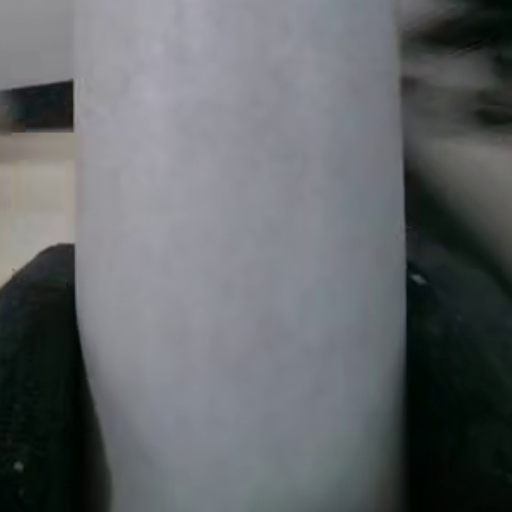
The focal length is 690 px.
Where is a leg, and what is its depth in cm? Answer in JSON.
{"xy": [235, 187], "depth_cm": 6.0}
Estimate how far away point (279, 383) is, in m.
0.06
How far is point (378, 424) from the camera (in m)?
0.06
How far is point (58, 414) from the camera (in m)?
0.06
